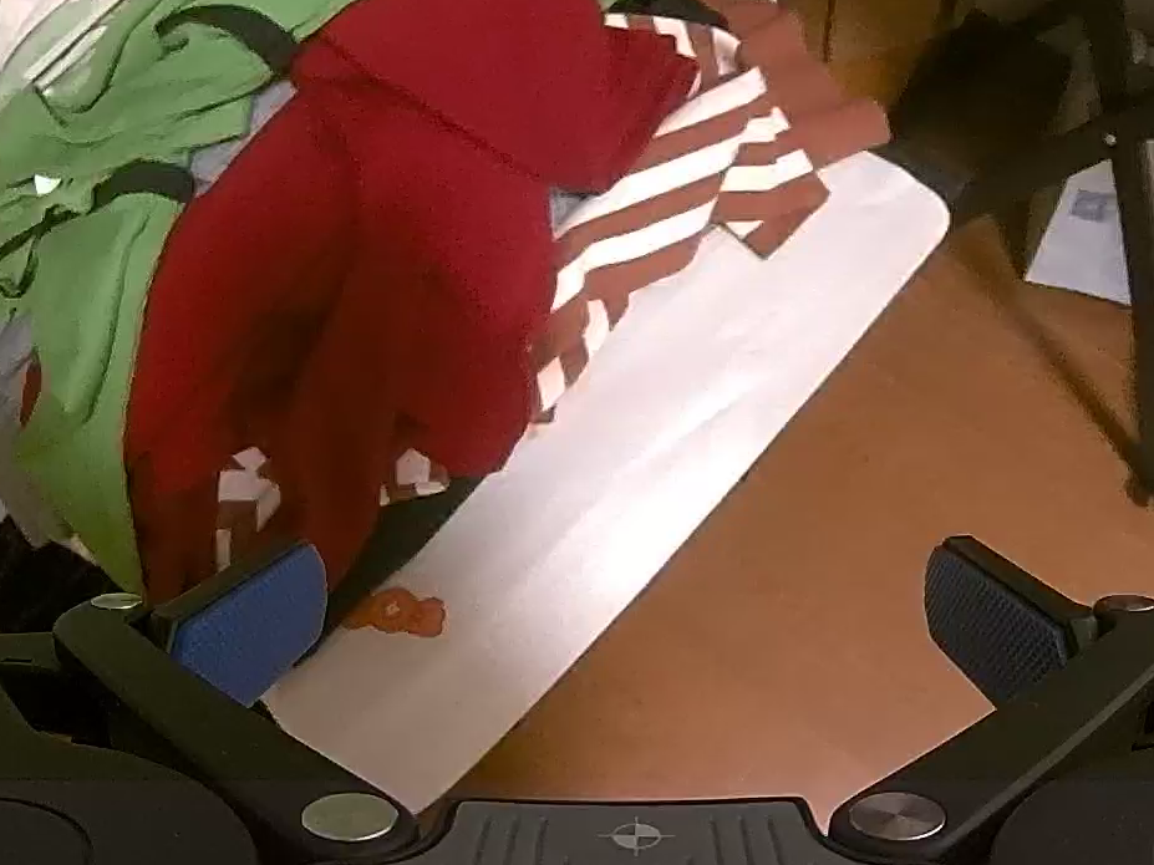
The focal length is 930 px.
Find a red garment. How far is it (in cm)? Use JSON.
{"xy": [346, 306], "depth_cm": 44.0}
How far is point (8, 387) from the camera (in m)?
0.504
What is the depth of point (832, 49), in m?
0.929
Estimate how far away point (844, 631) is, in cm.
92.2
